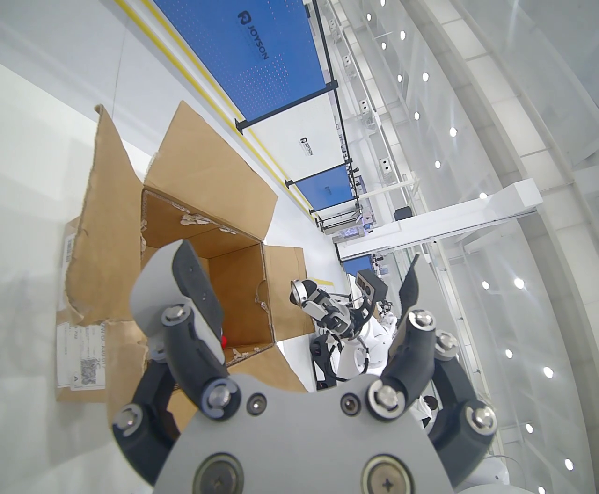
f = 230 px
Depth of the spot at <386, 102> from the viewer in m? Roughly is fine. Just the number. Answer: 7.9
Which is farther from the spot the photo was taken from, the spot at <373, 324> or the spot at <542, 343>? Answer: spot at <542, 343>
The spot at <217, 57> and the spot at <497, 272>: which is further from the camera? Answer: spot at <497, 272>
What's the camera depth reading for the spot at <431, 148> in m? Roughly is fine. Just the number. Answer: 7.5
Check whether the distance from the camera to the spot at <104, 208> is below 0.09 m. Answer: No.
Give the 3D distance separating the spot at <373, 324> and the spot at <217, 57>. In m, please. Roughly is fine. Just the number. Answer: 2.4
